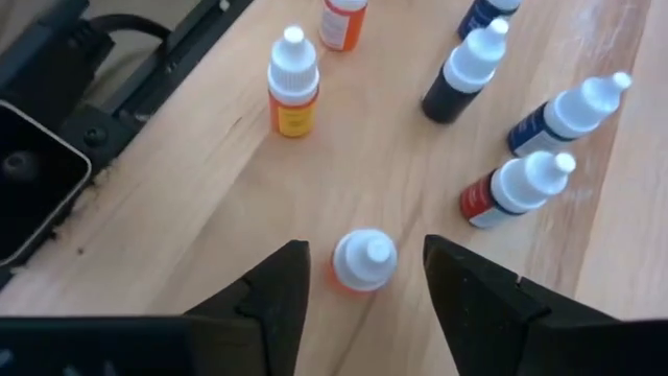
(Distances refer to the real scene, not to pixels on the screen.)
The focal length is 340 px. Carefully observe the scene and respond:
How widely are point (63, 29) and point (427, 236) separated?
0.13 metres

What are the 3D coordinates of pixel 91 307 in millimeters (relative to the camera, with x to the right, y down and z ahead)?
(-83, 40, 113)

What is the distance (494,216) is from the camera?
124 mm

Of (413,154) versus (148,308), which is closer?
(148,308)

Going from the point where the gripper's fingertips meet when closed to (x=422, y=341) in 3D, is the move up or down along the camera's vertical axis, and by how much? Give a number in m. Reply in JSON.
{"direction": "down", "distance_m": 0.036}

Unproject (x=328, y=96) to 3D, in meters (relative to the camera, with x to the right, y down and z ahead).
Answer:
(-0.003, -0.041, 0.150)

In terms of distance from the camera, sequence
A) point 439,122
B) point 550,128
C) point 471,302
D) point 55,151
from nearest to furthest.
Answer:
1. point 471,302
2. point 55,151
3. point 550,128
4. point 439,122

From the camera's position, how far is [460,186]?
0.14 meters

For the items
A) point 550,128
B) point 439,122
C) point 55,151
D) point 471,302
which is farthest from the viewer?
point 439,122

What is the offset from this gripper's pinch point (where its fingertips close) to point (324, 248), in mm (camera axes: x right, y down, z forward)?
(-15, 4, 19)

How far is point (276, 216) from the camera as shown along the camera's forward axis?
0.13 metres

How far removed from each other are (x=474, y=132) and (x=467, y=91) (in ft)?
0.10

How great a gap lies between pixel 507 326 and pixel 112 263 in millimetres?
124

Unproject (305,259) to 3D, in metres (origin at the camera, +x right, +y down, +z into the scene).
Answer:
(-0.008, 0.019, 0.091)

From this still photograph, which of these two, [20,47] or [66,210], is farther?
[66,210]

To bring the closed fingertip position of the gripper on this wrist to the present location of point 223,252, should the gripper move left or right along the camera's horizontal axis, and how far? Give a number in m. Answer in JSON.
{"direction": "left", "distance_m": 0.052}

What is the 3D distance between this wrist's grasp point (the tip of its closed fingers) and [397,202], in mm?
35

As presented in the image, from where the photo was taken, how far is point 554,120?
12.6cm

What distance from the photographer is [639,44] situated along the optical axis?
182 mm

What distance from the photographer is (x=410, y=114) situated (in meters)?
0.15

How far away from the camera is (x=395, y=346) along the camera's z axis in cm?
12.0

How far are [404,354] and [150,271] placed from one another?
95mm

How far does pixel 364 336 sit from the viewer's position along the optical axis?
12.0 centimetres

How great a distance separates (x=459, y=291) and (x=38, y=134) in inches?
4.81

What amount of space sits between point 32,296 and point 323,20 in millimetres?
149

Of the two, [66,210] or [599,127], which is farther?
[599,127]

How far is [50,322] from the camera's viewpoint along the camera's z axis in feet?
0.11
